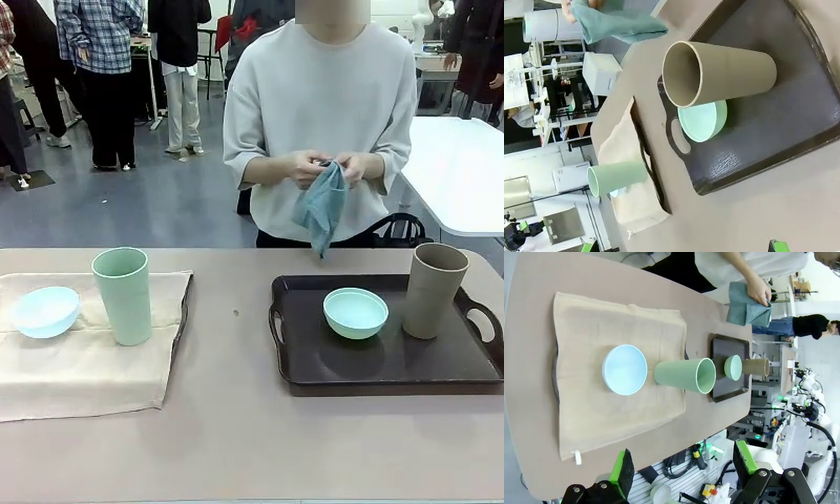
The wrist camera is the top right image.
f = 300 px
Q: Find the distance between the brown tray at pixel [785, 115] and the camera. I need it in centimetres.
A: 44.4 centimetres
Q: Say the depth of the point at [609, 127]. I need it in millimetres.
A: 1073 millimetres
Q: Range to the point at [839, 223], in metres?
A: 0.382 metres
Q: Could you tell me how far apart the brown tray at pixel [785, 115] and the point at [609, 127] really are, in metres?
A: 0.743 metres
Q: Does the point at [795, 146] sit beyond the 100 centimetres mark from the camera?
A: no
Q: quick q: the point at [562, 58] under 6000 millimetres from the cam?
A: yes
